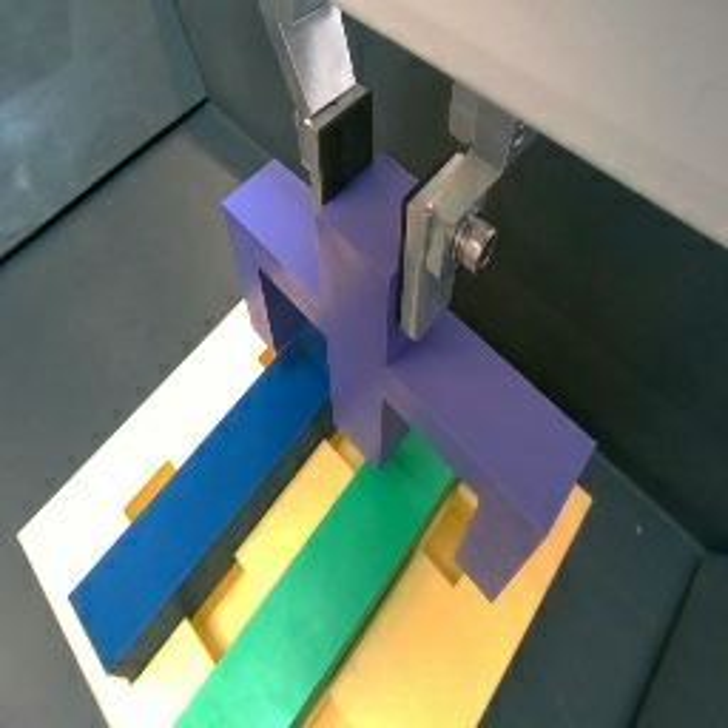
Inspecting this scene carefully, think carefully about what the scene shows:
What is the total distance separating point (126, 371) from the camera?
35.3 centimetres

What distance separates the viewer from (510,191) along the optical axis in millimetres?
279

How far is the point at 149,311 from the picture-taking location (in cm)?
37.6

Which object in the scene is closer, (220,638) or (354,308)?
(354,308)

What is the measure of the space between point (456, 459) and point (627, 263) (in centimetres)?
16.3

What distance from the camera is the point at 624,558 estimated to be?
11.09 inches

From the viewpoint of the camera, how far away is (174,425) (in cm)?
27.2

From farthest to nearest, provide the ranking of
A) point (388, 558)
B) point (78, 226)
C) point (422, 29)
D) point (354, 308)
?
point (78, 226)
point (388, 558)
point (354, 308)
point (422, 29)

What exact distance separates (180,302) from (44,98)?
8.23 inches

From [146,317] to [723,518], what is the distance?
1.396ft

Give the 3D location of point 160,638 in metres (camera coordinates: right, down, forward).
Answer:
(-0.097, 0.102, 0.218)

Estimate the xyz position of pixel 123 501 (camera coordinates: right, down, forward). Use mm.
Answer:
(-134, 60, 254)

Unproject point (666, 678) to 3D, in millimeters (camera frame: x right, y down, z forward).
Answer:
(173, 132, 245)

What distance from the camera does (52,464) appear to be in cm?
32.4

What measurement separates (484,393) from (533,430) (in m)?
0.018

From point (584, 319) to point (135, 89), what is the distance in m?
0.448

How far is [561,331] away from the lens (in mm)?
295

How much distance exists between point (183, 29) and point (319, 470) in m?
0.409

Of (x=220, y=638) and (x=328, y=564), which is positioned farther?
(x=220, y=638)

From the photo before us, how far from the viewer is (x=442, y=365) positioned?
158 mm

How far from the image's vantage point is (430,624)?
222 mm

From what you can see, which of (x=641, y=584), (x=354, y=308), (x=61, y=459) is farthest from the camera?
(x=61, y=459)

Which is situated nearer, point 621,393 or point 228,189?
point 621,393
